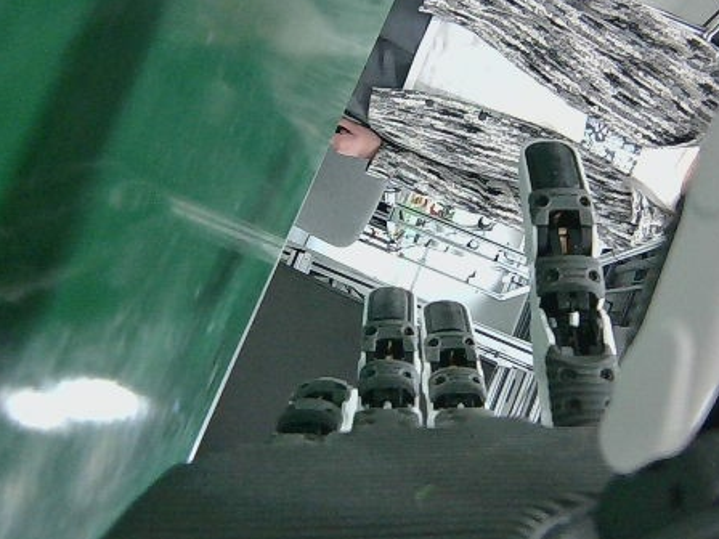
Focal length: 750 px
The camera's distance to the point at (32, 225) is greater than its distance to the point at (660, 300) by 3.1cm.
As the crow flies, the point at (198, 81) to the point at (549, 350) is 10.8cm.
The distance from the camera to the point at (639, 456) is 7.3cm.
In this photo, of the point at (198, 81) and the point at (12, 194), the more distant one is the point at (198, 81).
